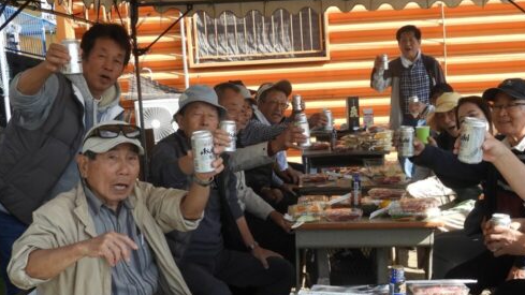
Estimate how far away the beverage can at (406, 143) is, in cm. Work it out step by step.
Endpoints: (405, 125), (405, 158)
Actual size ≈ 14.5 cm
Size in pixels = 158 − 125 = 33 px
Focal length ≈ 760 px
Depth = focal length × actual size ÷ size in pixels = 760 × 14.5 ÷ 33 = 333.9 cm
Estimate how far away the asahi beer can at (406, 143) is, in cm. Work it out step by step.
Endpoints: (405, 125), (405, 158)
Actual size ≈ 14.5 cm
Size in pixels = 158 − 125 = 33 px
Depth = focal length × actual size ÷ size in pixels = 760 × 14.5 ÷ 33 = 333.9 cm
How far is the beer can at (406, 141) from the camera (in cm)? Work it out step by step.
Endpoints: (405, 125), (404, 157)
Actual size ≈ 14.3 cm
Size in pixels = √((405 − 404)² + (157 − 125)²) = 32 px
Depth = focal length × actual size ÷ size in pixels = 760 × 14.3 ÷ 32 = 339.6 cm
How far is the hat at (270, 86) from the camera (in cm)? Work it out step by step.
Endpoints: (256, 92), (293, 89)
Actual size ≈ 23.5 cm
Size in pixels = √((293 − 256)² + (92 − 89)²) = 37 px
Depth = focal length × actual size ÷ size in pixels = 760 × 23.5 ÷ 37 = 482.7 cm
